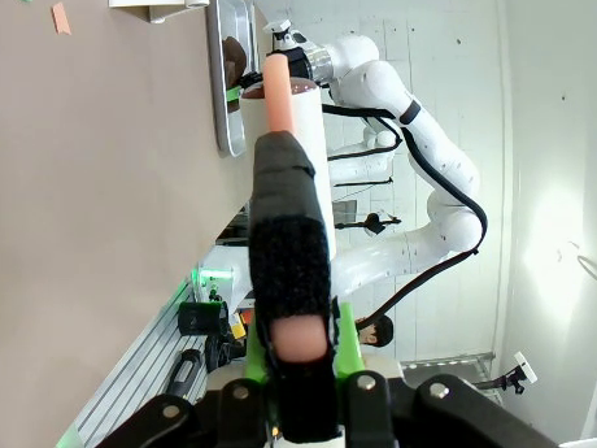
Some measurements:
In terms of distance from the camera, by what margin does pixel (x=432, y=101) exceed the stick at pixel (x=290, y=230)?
Around 3.99 meters.

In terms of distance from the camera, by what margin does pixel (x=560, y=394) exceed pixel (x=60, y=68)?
Around 2.66 meters.

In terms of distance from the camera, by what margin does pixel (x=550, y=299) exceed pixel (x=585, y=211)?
Around 0.56 meters.

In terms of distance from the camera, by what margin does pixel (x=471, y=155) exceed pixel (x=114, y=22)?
Around 3.71 meters.

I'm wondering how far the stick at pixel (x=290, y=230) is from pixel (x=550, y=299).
Around 3.76 meters.

